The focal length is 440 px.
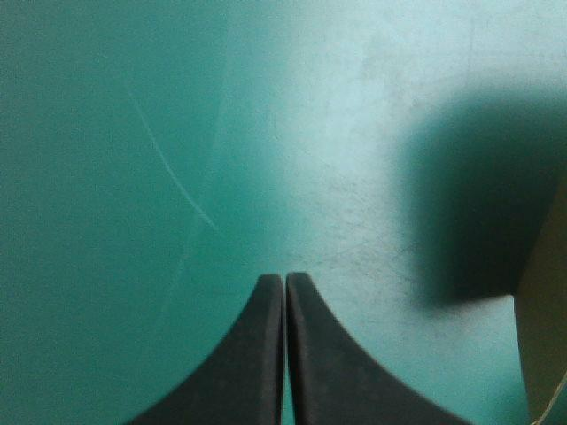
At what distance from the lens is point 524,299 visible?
0.279m

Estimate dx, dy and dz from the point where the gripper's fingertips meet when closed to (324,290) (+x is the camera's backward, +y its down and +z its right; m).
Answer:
(-0.170, 0.035, 0.028)

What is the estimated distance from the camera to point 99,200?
0.928 feet

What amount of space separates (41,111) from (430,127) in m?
0.248

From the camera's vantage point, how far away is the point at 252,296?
0.102 metres

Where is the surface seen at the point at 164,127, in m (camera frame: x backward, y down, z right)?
(-0.283, -0.041, -0.074)

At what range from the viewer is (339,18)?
282 mm

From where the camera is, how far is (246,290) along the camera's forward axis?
28.8 centimetres

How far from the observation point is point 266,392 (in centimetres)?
6.6

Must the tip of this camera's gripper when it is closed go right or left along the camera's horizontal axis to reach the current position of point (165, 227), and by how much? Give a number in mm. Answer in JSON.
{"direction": "left", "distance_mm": 76}

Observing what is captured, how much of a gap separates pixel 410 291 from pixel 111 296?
0.642ft

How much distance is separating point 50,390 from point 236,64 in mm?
243

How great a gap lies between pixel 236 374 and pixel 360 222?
225 millimetres

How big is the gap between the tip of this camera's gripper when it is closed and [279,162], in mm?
173

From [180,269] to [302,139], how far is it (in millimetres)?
117

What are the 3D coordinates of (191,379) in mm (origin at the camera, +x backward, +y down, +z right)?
(-71, 30, -14)

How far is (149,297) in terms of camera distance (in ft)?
0.939

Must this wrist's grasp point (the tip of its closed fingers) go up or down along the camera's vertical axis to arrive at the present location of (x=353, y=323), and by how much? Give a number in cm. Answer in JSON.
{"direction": "down", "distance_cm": 5.7}

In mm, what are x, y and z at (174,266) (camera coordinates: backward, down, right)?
(-286, 49, -69)

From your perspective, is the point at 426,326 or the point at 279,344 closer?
the point at 279,344

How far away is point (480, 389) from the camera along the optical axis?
29.6 cm

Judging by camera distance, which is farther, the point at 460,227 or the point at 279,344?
the point at 460,227

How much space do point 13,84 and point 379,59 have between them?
0.760ft

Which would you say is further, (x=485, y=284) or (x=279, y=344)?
(x=485, y=284)

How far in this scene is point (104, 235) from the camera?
28.4 cm
